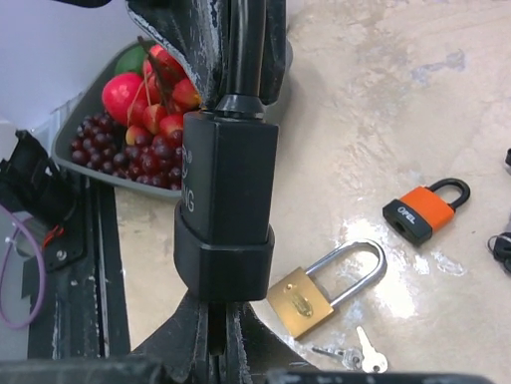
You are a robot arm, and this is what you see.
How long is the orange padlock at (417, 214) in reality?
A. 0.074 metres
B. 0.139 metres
A.
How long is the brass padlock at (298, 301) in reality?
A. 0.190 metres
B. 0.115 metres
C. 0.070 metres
B.
